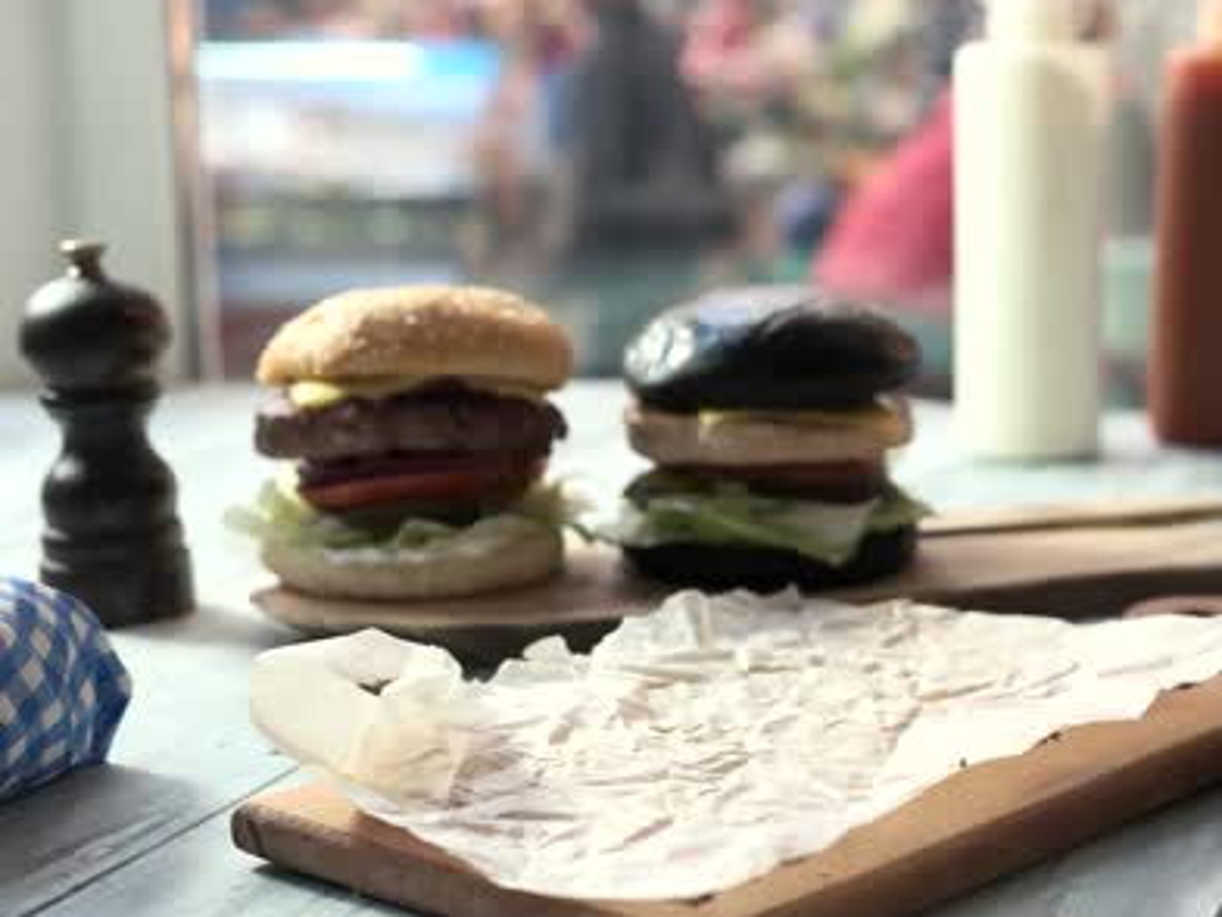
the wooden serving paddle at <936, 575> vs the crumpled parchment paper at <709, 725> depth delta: 0.25 m
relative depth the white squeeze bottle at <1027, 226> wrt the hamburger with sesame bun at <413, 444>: 0.38 m
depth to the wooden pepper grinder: 1.18 m
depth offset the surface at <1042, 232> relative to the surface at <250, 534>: 0.36 m
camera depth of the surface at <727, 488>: 1.20 m
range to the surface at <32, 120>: 1.94 m
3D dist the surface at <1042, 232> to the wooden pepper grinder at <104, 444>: 0.53 m
